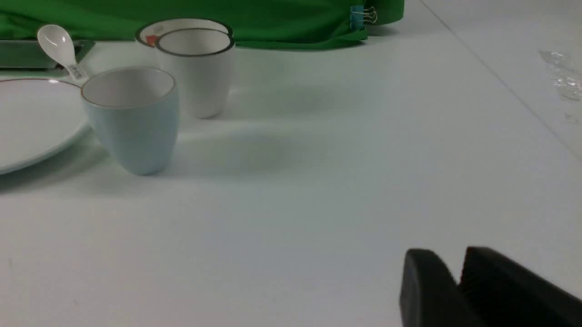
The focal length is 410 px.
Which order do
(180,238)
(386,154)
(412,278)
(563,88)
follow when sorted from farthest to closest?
(563,88)
(386,154)
(180,238)
(412,278)

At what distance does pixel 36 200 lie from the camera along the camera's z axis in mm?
329

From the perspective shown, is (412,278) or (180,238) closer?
(412,278)

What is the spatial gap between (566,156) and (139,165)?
400 millimetres

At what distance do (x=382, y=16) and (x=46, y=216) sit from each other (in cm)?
51.5

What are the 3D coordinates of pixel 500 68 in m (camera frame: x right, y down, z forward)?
(0.277, -0.142, 0.573)

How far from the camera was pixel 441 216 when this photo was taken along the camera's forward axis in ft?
1.092

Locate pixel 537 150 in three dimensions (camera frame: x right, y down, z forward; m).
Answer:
(0.237, -0.021, 0.414)

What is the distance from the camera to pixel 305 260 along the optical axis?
0.959 ft

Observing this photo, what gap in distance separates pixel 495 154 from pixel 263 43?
13.87 inches

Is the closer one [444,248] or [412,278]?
[412,278]

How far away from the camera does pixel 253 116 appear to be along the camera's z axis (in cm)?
44.7

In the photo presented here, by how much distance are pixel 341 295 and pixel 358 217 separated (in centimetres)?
7.7

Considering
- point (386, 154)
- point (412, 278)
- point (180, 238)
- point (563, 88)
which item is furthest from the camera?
point (563, 88)

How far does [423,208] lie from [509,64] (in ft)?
1.190

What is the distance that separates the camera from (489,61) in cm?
59.0

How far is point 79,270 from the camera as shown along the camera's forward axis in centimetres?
27.8

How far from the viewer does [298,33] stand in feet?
1.957

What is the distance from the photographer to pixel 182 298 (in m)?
0.264

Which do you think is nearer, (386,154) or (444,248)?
(444,248)

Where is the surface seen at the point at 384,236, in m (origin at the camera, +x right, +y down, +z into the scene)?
(0.064, 0.050, 0.313)

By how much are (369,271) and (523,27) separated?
0.633 m

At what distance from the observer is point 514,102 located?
0.494 metres
